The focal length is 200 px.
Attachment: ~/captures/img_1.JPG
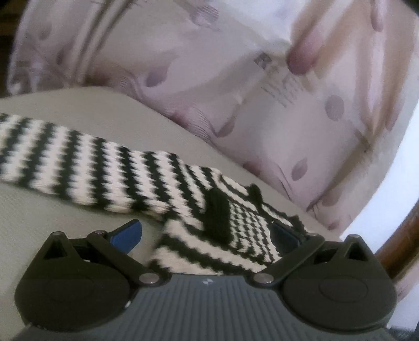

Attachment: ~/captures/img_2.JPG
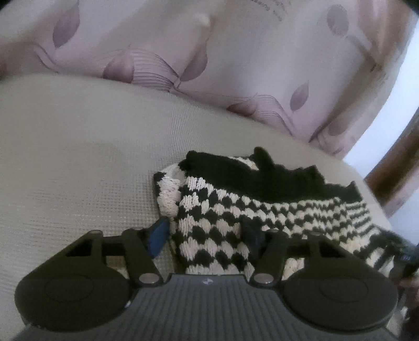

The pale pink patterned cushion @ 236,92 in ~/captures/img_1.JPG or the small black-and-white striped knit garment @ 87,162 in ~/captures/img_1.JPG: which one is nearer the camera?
small black-and-white striped knit garment

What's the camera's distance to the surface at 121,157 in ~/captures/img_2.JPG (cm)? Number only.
18.6

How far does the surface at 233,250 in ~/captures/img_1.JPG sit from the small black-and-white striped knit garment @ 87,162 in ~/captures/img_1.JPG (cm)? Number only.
21.5

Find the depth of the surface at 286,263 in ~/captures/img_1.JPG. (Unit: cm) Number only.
6.8

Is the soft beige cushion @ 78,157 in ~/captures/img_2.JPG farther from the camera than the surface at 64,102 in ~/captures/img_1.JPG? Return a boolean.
false

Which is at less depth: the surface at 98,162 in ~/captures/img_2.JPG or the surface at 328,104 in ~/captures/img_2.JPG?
surface at 98,162 in ~/captures/img_2.JPG

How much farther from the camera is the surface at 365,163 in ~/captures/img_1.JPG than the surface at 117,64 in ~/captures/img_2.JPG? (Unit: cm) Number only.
20.4

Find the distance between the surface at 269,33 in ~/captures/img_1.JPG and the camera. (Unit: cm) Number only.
41.4

